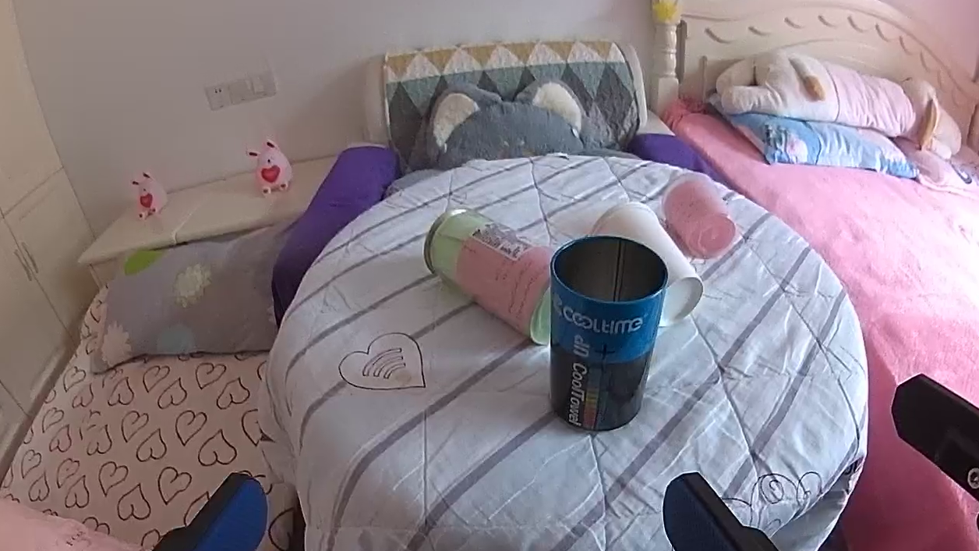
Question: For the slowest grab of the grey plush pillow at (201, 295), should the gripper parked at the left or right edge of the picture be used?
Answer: right

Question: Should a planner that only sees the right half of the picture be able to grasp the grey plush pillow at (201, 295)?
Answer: no

